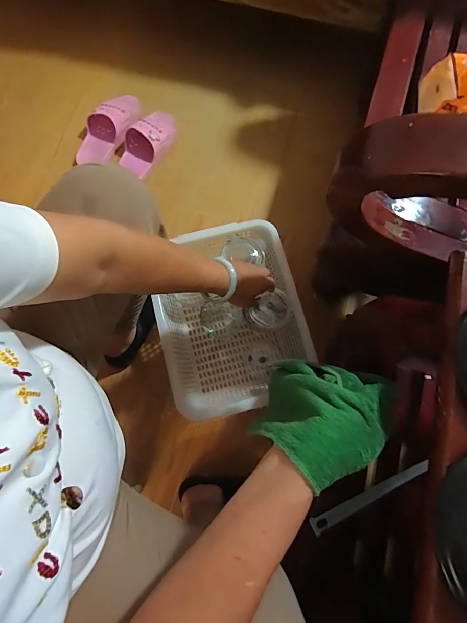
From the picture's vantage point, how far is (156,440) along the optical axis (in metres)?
0.755

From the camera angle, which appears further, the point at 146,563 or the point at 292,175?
the point at 292,175

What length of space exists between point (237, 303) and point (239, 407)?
21.8cm

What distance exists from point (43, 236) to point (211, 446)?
0.613 m

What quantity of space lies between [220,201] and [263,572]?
80.4 centimetres

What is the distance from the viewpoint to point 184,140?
947mm

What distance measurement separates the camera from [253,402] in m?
0.678

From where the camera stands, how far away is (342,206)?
462mm

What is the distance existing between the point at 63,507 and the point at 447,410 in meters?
0.337

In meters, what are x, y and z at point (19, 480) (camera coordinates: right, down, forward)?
(-0.150, 0.118, 0.238)

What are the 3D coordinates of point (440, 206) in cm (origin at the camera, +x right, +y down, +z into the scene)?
(33.2, -16.8, 54.4)

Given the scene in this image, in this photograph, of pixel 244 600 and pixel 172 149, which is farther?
pixel 172 149

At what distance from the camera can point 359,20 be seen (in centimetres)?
78.8

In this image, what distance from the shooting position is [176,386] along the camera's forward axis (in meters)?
0.729

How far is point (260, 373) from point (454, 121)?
1.933ft

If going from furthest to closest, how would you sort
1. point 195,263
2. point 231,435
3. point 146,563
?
1. point 231,435
2. point 195,263
3. point 146,563

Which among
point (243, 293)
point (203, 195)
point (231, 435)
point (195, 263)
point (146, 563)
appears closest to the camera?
point (146, 563)

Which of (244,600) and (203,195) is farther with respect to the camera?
(203,195)

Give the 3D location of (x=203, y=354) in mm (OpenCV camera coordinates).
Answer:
(-73, 102, 815)

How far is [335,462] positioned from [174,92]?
1.066m

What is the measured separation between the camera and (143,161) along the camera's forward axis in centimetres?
91.1

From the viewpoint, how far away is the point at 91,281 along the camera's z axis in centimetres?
34.4

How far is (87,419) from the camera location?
358 mm
